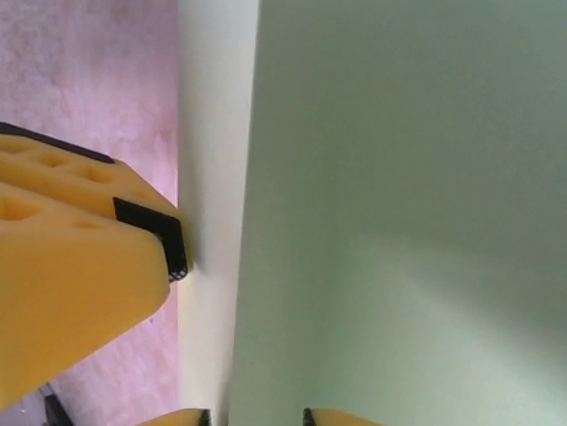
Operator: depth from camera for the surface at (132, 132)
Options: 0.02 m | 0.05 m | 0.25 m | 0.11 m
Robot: 0.25 m
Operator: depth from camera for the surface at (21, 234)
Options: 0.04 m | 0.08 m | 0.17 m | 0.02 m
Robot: 0.08 m
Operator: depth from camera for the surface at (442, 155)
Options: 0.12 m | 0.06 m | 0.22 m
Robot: 0.12 m
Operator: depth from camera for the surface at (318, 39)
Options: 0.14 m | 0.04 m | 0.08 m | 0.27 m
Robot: 0.14 m
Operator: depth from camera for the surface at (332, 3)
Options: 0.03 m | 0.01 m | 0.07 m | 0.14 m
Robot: 0.14 m
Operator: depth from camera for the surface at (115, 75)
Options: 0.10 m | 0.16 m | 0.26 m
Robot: 0.26 m
